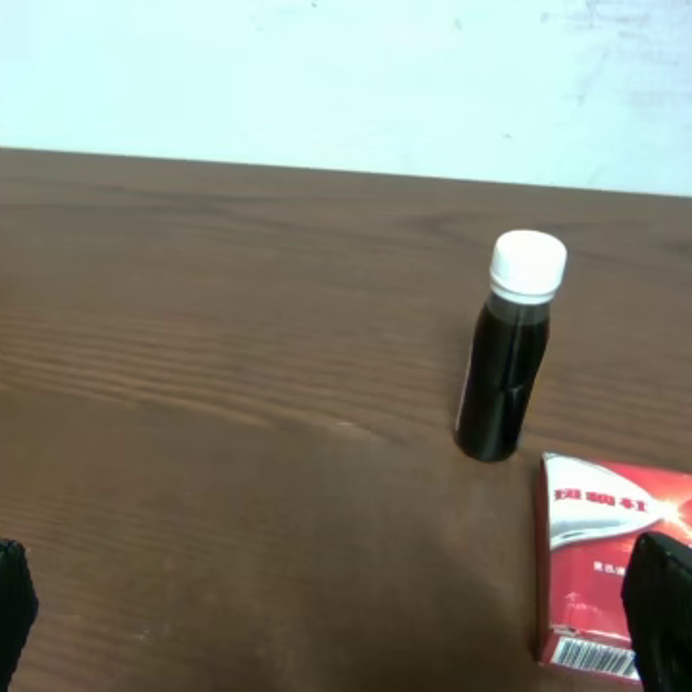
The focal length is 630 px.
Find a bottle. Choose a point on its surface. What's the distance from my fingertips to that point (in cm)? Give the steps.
Where the fingertips would meet: at (308, 568), depth ≈ 9.5 cm
Bottle: at (529, 252), depth ≈ 25.3 cm
Ahead = object depth - fingertip depth = 25.3 - 9.5 = 15.8 cm
Right of the fingertips ≈ 8.8 cm
Down from the fingertips ≈ -7.2 cm
Total distance = √(ahead² + right² + down²) = √(15.8² + 8.8² + (-7.2)²) = 19.5 cm
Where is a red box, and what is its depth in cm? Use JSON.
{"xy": [606, 500], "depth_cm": 25.7}
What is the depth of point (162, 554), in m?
0.276
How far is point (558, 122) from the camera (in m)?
0.534
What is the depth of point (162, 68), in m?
0.581
